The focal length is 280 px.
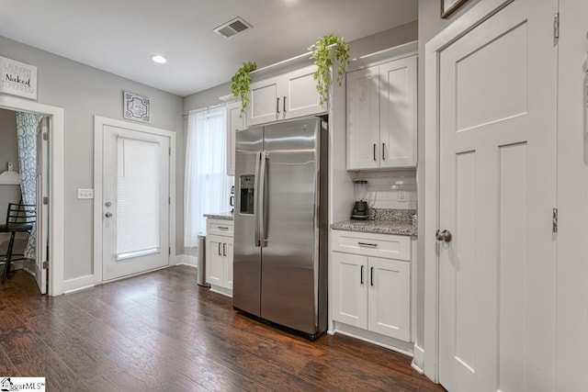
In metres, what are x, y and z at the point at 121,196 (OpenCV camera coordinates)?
(-2.40, 0.01, 3.88)

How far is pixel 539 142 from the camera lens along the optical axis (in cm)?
119

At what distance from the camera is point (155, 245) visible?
4.30 metres

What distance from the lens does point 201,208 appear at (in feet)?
13.9

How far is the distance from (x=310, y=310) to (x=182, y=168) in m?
3.39

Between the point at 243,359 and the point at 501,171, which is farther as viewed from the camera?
the point at 243,359

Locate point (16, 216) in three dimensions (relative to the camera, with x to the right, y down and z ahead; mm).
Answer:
(-4238, 309, 4262)

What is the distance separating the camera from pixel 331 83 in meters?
2.38

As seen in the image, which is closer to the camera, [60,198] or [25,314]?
[25,314]

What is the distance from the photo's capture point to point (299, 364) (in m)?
1.97

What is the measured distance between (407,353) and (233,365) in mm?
1282

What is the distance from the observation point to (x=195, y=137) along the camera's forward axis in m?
4.36

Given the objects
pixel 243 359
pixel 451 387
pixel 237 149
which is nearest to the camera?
pixel 451 387

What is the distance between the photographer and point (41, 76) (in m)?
3.11

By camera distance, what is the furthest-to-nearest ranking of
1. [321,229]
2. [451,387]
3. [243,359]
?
[321,229]
[243,359]
[451,387]

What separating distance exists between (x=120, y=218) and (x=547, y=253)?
4403 millimetres

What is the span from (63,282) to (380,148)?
12.7 feet

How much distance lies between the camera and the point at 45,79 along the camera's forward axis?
314 centimetres

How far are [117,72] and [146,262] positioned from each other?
2681 mm

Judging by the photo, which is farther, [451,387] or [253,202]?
[253,202]

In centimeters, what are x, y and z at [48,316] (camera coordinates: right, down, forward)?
(-235, 115, 267)

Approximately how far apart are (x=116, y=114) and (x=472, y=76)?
412cm

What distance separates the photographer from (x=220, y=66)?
3.53 meters
